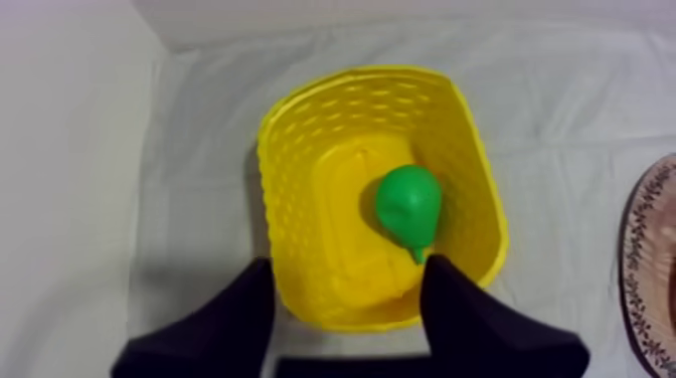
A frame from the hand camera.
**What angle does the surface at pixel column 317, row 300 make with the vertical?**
12 deg

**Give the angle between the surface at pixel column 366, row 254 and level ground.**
1 deg

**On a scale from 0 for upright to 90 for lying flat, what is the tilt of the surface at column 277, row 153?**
10 deg

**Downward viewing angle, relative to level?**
69 deg

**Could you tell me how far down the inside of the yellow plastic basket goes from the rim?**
110 mm

